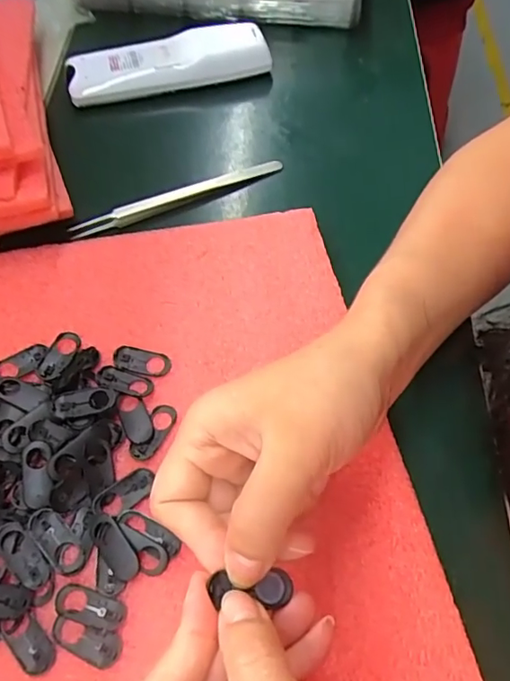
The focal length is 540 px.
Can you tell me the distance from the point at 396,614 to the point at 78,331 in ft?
0.712

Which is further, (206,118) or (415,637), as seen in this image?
(206,118)

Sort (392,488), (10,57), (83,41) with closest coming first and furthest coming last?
(392,488)
(10,57)
(83,41)

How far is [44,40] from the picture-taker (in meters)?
0.456

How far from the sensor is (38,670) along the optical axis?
22.3 cm

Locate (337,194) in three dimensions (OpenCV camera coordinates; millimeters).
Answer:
(60, -106, 389)

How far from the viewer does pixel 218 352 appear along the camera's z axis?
0.302m

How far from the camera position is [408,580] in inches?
9.59

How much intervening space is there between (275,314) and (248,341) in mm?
24

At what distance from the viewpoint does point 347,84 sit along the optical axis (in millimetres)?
449

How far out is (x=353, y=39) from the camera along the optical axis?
18.43 inches

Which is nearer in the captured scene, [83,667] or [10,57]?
[83,667]

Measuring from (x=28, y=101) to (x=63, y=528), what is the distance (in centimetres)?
28.3

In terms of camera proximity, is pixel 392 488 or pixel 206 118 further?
pixel 206 118

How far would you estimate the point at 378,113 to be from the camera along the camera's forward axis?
0.434m

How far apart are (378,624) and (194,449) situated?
0.378 feet

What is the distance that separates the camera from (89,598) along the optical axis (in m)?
0.237

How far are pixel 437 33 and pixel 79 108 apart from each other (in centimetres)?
96.0

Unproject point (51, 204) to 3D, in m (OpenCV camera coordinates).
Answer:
(-0.120, -0.080, 0.317)

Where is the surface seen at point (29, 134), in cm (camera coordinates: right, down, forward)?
(-13.8, -12.6, 32.8)

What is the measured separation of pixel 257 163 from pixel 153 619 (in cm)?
30.1

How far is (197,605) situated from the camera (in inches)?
7.36

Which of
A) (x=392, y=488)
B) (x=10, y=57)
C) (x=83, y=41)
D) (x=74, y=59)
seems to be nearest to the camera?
(x=392, y=488)
